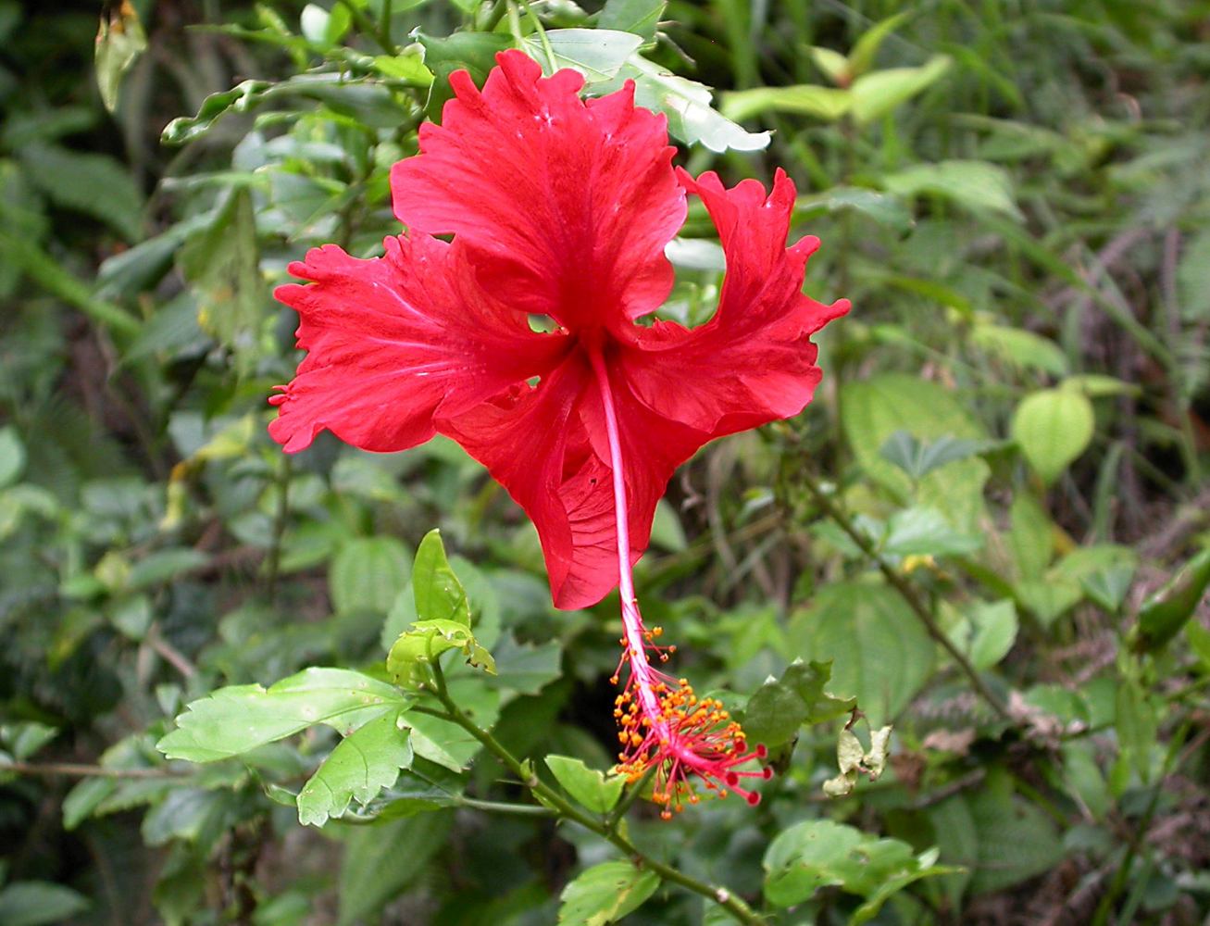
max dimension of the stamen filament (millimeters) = 85
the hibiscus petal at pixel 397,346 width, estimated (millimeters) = 39
